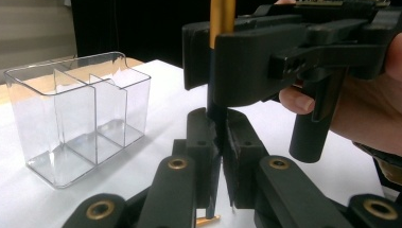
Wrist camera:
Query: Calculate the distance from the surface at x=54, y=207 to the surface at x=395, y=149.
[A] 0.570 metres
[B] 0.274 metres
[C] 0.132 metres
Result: B
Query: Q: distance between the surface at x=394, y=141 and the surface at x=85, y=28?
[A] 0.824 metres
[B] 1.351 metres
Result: B
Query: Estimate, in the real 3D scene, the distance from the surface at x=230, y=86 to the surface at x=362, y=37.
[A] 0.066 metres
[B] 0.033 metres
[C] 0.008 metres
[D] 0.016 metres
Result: A
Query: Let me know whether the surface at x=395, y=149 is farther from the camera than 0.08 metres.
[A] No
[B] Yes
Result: B
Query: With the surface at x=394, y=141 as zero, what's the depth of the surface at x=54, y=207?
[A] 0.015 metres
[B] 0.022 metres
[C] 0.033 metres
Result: C
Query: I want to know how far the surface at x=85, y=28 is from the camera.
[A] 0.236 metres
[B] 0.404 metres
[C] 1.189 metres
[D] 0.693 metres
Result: C
